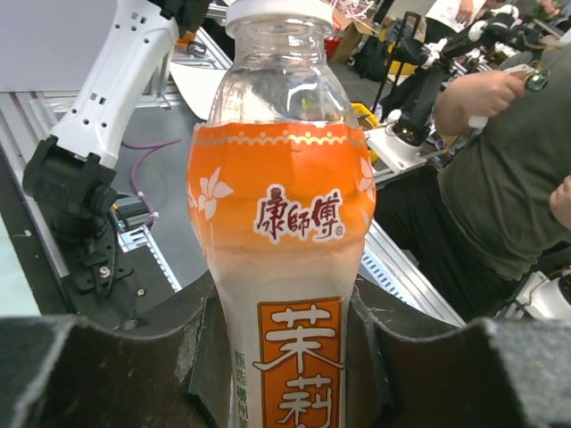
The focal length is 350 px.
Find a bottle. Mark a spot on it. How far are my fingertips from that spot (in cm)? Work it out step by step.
Where the fingertips would meet: pixel (284, 258), depth ≈ 14.9 cm
Bottle: pixel (280, 185), depth ≈ 8.3 cm
Forward = object depth - fingertip depth = 8.3 - 14.9 = -6.6 cm
Right of the fingertips ≈ 0.0 cm
Down from the fingertips ≈ -2.5 cm
Straight-line distance = √(forward² + right² + down²) = √((-6.6)² + 0.0² + (-2.5)²) = 7.1 cm
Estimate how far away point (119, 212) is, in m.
0.534
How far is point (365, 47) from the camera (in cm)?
348.0
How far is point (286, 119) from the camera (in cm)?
8.7
